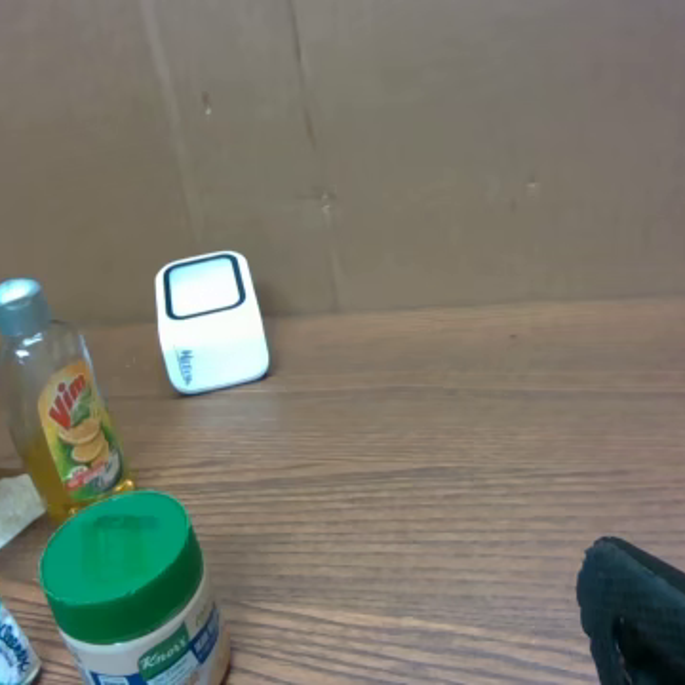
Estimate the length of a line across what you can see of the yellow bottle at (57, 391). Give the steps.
Physical span ~ 5.5 cm
Edge pixels: (6, 410), (93, 379)
Span in pixels = sqrt((93 - 6)**2 + (410 - 379)**2) = 92 px
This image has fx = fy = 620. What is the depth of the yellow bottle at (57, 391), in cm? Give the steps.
Depth = focal length * physical span / span in pixels = 620 * 5.5 / 92 = 37.1 cm
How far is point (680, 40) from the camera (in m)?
0.466
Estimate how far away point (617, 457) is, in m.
0.377
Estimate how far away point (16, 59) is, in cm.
63.6
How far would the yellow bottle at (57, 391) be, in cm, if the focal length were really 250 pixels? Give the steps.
Depth = focal length * physical span / span in pixels = 250 * 5.5 / 92 = 14.9 cm
